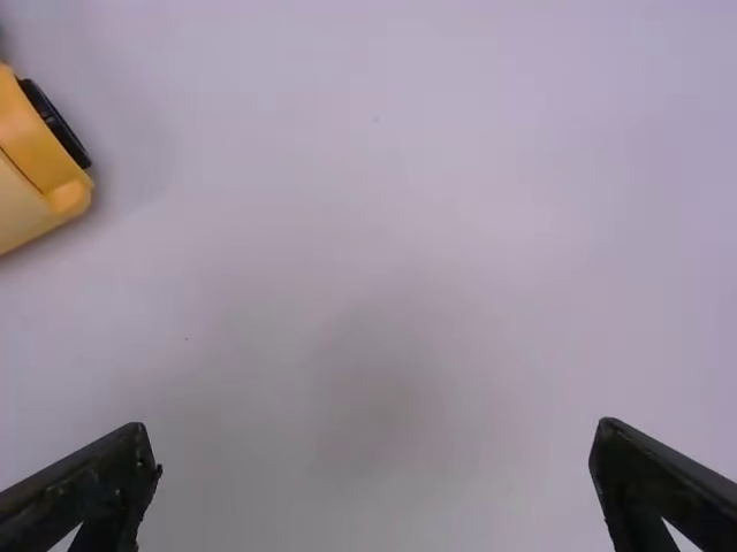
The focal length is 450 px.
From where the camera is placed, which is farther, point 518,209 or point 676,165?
point 676,165

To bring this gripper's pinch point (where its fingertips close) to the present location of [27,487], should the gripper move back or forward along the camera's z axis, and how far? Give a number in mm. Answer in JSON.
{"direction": "back", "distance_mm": 28}

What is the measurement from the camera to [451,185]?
17.9 cm

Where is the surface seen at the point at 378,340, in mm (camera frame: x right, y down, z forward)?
(3, 22, 166)

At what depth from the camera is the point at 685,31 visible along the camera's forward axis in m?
0.223

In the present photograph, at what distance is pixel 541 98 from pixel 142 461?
197 millimetres

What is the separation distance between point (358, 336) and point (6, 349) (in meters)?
0.108

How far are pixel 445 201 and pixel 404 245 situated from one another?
25 mm

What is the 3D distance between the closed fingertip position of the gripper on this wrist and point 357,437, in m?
0.070

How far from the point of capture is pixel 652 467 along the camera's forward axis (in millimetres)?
74

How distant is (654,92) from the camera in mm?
214

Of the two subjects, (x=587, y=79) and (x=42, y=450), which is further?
(x=587, y=79)

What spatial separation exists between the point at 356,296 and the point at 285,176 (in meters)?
0.050

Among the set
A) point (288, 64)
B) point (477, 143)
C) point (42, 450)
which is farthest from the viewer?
point (477, 143)

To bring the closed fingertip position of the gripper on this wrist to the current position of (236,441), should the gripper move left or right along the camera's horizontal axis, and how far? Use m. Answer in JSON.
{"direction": "left", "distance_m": 0.045}

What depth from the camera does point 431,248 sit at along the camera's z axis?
0.175 meters

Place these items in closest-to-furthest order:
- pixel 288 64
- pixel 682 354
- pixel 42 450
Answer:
pixel 42 450
pixel 288 64
pixel 682 354

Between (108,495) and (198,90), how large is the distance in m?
0.127

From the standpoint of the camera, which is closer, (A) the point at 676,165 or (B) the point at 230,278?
(B) the point at 230,278

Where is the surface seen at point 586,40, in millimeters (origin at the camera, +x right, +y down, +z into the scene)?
(99, -110, 204)

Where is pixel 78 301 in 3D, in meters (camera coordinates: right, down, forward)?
(-0.090, 0.006, 0.139)

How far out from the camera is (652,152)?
21.2cm

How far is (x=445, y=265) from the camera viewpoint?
176mm

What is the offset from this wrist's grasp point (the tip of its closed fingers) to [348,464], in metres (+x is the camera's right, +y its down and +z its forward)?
(-0.008, 0.030, 0.065)

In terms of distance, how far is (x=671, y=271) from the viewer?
0.210 m

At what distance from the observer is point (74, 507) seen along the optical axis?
7.1 cm

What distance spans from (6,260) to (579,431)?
217 mm
